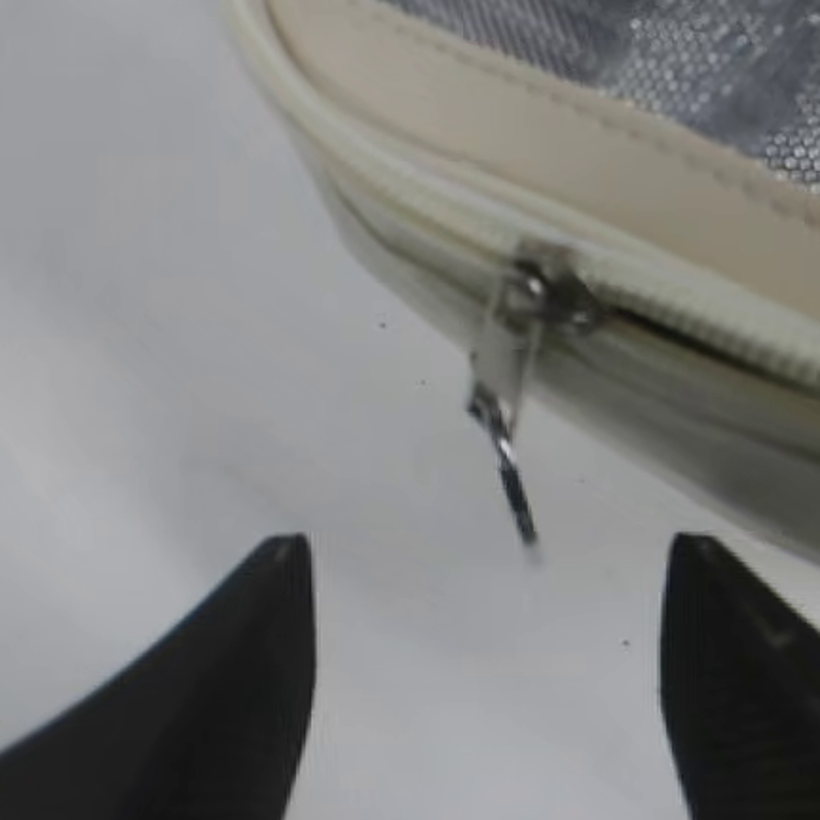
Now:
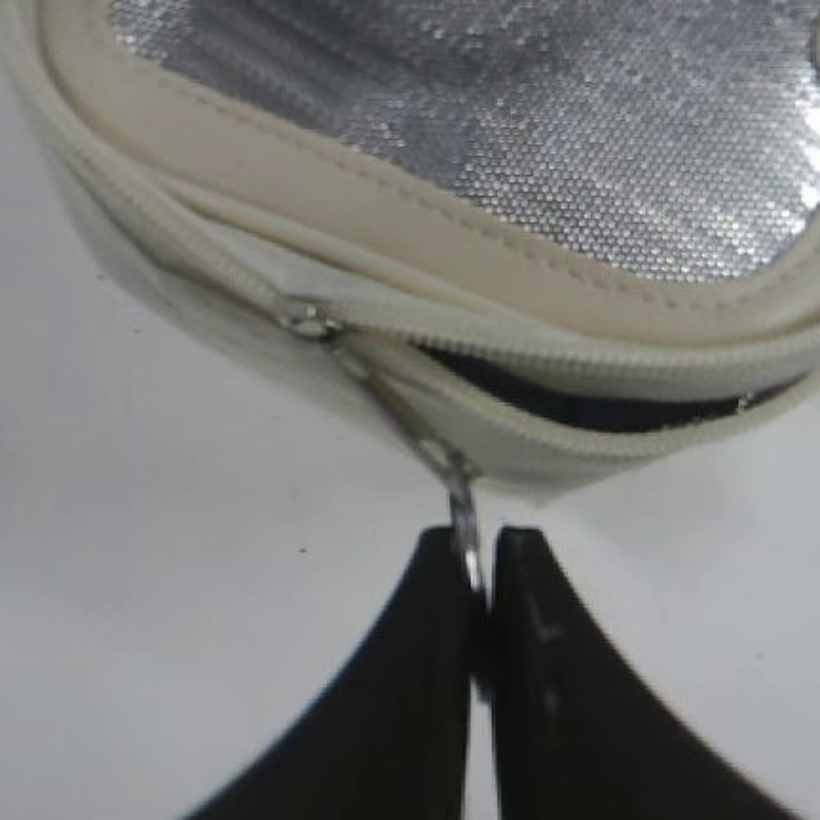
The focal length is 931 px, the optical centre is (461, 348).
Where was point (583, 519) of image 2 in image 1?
out of view
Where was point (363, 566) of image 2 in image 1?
hidden
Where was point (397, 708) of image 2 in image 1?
on the gripper
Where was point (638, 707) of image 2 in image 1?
on the gripper
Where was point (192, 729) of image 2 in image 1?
out of view
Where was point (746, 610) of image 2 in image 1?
out of view
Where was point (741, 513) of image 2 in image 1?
out of view
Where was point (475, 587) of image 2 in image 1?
on the gripper
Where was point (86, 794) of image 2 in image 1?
out of view
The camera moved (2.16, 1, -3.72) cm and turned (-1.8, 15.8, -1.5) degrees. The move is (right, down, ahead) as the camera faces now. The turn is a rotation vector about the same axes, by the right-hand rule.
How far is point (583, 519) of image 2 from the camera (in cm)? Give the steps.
Same point in image 1: out of view, so can't triangulate
Depth by eye ≈ 25.4 cm
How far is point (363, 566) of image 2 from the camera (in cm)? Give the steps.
Same point in image 1: hidden, so can't triangulate
Depth by eye ≈ 25.2 cm
